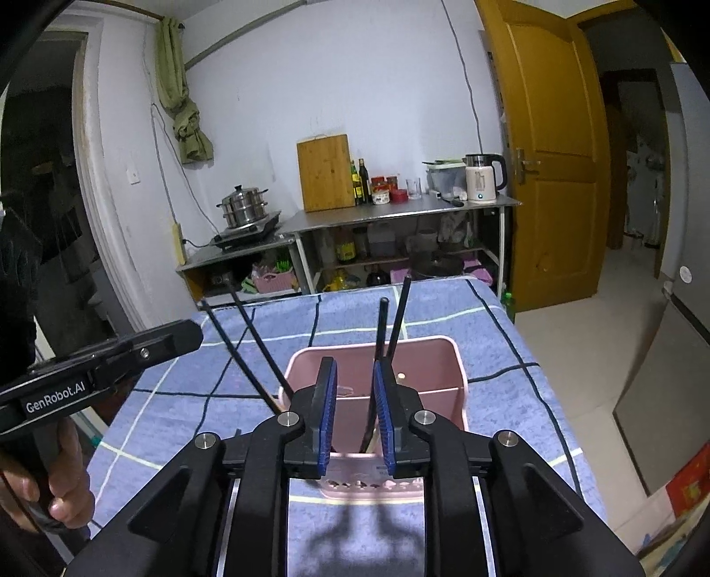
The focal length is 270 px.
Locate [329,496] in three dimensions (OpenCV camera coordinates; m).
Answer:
(-0.025, 0.211, 0.235)

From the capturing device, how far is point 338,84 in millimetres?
1226

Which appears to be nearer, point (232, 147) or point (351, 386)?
point (351, 386)

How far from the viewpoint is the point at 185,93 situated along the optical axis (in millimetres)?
1055

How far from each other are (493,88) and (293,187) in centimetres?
142.9

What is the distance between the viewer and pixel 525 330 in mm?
1316

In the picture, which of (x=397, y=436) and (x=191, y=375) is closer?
(x=397, y=436)

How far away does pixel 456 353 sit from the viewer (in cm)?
21.2

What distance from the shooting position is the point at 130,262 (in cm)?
98.8

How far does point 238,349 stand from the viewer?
0.503 m

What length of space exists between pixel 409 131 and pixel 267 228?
3.220 feet

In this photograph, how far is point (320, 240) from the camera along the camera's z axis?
152.5cm

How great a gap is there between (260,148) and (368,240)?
2.929ft

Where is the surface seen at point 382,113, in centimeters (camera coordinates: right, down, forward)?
(17.3, -106.4, 130.2)

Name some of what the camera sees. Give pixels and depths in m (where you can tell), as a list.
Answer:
- pink utensil box (439, 355): 0.235 m
- yellow door (550, 156): 1.006 m
- pale wooden stick (374, 440)

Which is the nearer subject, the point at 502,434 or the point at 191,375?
the point at 502,434

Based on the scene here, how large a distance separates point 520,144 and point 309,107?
3.895 feet

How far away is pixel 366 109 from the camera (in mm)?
1297
